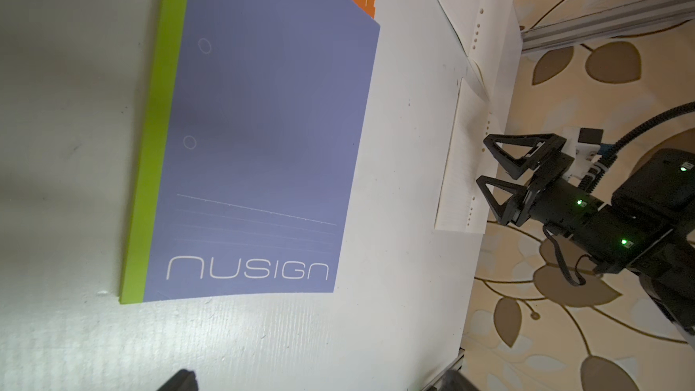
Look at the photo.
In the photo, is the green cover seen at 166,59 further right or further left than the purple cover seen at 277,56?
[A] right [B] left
B
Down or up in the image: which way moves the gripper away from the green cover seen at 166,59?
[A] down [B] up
A
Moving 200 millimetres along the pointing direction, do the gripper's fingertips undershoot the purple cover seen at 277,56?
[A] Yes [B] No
B
